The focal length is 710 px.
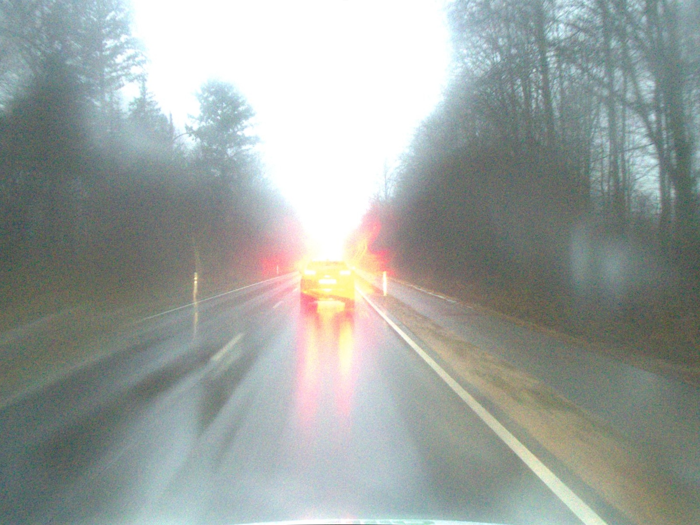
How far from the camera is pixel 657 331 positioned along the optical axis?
1855 cm

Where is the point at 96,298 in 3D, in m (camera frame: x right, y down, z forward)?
(-13.58, 1.83, 37.70)

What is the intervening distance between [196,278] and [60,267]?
13.1 meters

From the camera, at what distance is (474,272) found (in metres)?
44.8

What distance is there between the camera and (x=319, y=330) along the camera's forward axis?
21494mm

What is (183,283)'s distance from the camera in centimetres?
3204

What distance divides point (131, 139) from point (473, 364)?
3611cm

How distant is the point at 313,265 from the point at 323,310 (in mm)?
1370

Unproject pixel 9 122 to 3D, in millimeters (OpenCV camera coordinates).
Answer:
(-11373, -4448, 23425)

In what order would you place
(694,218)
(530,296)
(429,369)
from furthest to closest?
(530,296)
(694,218)
(429,369)

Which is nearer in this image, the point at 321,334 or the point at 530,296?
the point at 321,334

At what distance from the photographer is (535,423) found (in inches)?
275

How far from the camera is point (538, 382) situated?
960cm

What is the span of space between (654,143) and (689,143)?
1111mm

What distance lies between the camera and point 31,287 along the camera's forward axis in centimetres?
3191

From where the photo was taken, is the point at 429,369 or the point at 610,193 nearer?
the point at 429,369

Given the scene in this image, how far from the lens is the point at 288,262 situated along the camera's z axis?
21547mm

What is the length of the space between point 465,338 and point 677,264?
13970mm

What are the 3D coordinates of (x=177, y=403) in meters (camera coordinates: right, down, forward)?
(-1.87, 1.46, 7.65)

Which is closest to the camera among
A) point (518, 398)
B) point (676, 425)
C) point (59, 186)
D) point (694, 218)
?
point (676, 425)

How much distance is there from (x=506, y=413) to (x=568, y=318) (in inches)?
730

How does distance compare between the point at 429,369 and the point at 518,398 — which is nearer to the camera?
the point at 518,398

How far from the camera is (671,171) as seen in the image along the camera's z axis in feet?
71.9
